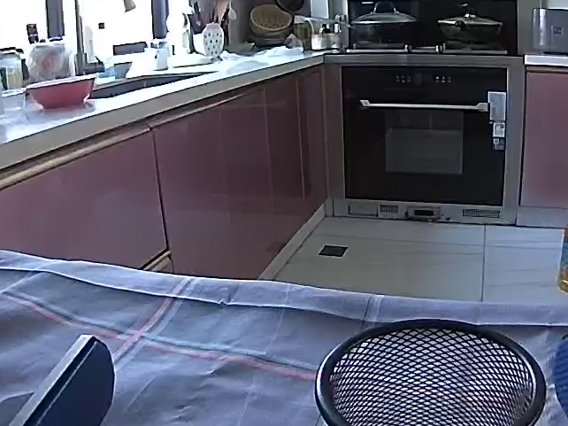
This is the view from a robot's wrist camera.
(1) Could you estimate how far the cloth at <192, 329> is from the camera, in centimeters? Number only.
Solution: 40.3
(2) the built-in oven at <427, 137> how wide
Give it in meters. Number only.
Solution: 0.887
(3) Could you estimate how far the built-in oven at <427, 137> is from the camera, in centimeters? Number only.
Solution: 245.2
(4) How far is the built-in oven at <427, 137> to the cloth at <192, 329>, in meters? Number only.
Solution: 2.149
